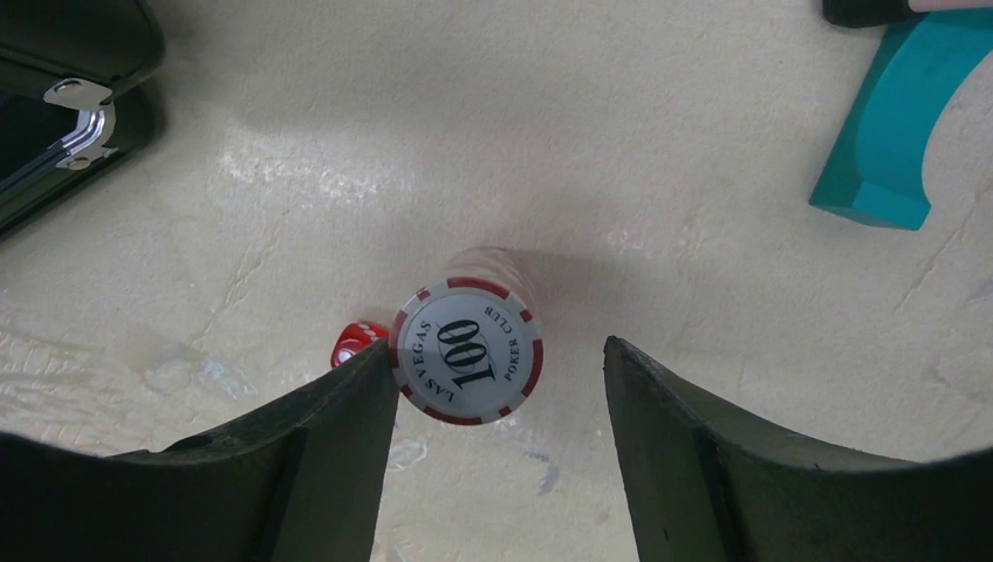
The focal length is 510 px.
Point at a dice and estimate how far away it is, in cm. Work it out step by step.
Pixel: (349, 338)
Endpoints: (332, 351), (379, 324)
Span in the image = √((379 − 332)² + (351 − 324)²) = 54 px
Physical span ≈ 2.1 cm
Distance from the camera = focal length × physical span ÷ span in the image = 510 × 2.1 ÷ 54 = 19.8 cm
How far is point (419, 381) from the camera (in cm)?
13.2
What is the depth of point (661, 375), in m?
0.112
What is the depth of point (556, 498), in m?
0.211
